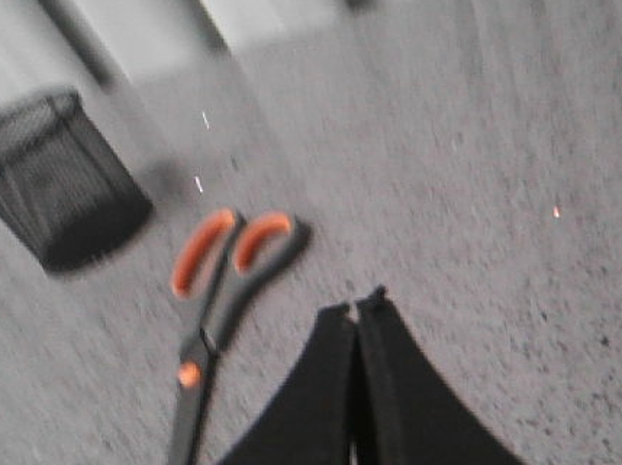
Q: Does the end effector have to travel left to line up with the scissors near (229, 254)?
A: yes
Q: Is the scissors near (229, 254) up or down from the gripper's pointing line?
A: down
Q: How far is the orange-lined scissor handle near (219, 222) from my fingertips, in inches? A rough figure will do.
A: 13 inches
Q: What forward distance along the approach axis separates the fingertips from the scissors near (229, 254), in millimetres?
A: 259 millimetres
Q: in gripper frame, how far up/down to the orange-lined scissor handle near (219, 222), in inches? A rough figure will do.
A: down by 4 inches
